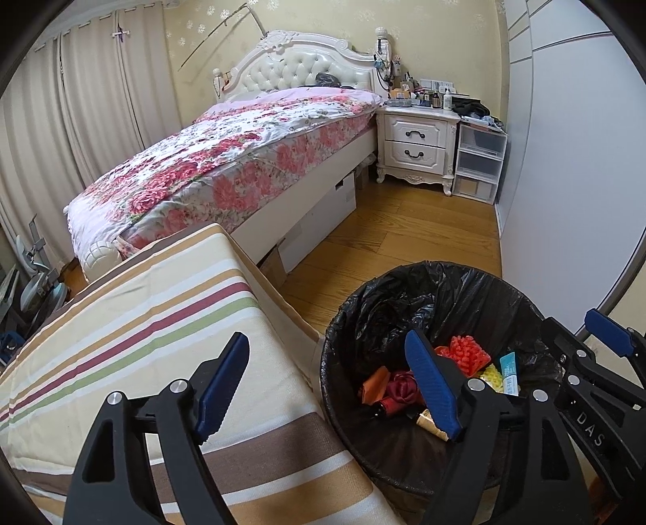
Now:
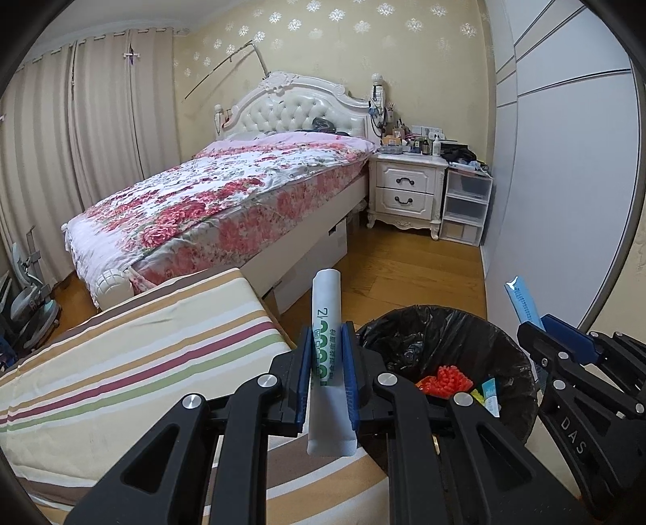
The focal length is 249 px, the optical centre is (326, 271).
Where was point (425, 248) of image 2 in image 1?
[437, 204]
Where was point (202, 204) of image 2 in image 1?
[194, 163]
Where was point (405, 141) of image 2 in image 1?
[414, 95]
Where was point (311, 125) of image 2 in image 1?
[314, 80]
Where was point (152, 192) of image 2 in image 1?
[148, 160]
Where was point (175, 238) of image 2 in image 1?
[165, 200]
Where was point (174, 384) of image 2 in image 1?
[135, 362]
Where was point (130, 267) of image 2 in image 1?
[118, 236]
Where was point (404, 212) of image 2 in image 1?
[415, 166]
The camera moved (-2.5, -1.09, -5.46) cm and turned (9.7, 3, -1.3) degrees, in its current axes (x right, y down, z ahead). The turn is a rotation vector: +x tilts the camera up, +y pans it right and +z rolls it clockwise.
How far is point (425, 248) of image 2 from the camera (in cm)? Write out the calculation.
In image 1: (437, 204)
Lens distortion: too large to triangulate
Estimated depth ≈ 156.1 cm
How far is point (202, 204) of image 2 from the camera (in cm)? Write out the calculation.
In image 1: (194, 163)
Lens distortion: too large to triangulate
Estimated depth ≈ 63.9 cm
